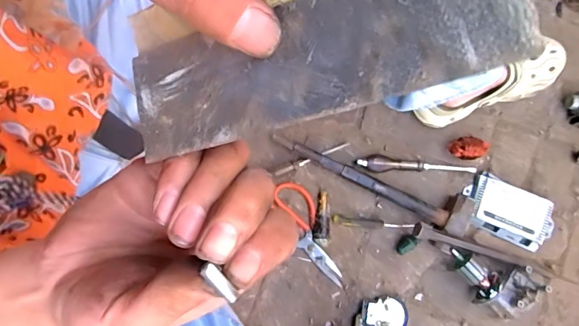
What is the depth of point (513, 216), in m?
0.731
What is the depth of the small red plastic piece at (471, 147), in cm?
75.2
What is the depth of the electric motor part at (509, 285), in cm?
70.9
